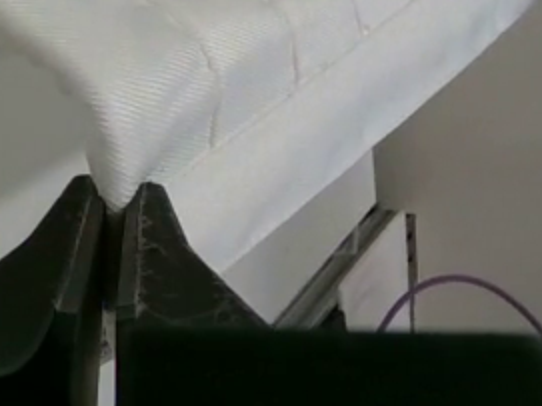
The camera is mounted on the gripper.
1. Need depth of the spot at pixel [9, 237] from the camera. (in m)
0.376 m.
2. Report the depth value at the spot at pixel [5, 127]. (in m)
It's roughly 0.367 m from the lens.
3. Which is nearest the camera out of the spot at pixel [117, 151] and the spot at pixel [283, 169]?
That's the spot at pixel [117, 151].
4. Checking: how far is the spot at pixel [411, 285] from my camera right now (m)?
It's about 0.987 m away.
